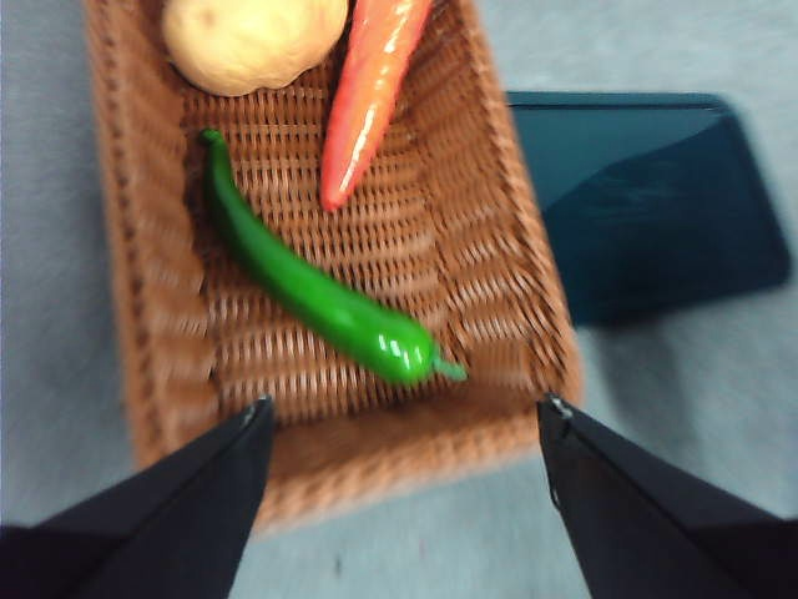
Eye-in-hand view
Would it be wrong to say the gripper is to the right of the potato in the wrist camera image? no
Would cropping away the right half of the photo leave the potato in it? yes
